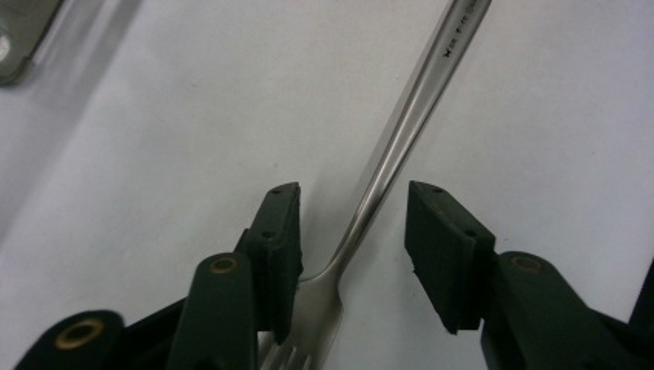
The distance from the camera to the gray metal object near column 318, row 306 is 12.2 centimeters.
